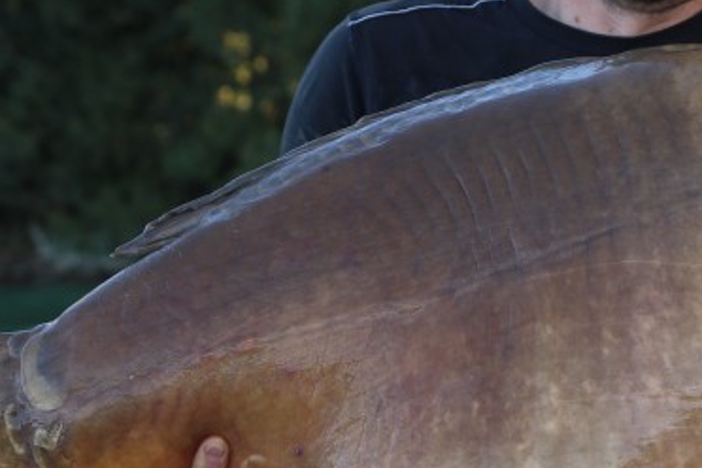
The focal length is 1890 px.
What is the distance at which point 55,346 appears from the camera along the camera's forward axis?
2.77m

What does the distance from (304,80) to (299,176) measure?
90cm

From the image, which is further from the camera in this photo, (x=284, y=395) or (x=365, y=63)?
(x=365, y=63)

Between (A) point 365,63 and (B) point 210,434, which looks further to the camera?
(A) point 365,63

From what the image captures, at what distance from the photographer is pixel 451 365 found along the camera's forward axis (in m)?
2.65

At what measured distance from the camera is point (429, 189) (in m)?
2.77

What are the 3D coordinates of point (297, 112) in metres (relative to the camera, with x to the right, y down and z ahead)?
(-0.10, -0.23, 3.59)

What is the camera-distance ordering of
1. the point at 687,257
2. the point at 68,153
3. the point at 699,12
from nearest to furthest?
1. the point at 687,257
2. the point at 699,12
3. the point at 68,153

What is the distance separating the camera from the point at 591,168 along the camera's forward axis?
2.75 metres

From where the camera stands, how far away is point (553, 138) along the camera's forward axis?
9.15 feet

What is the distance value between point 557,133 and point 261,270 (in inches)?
18.9

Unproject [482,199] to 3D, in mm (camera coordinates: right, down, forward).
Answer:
(191, -51, 2747)

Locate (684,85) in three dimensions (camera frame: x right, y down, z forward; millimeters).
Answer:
(497, -222, 2799)

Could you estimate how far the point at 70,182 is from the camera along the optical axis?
2453 centimetres

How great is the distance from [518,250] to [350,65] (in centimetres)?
94

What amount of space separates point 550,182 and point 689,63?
296 mm

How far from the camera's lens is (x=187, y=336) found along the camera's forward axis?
273 cm

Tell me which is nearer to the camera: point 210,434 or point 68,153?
point 210,434

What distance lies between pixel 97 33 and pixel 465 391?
913 inches

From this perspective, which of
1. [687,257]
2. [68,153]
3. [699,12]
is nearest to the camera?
[687,257]

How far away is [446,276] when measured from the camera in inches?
106

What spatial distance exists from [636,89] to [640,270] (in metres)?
0.31

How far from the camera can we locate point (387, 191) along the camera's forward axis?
278cm
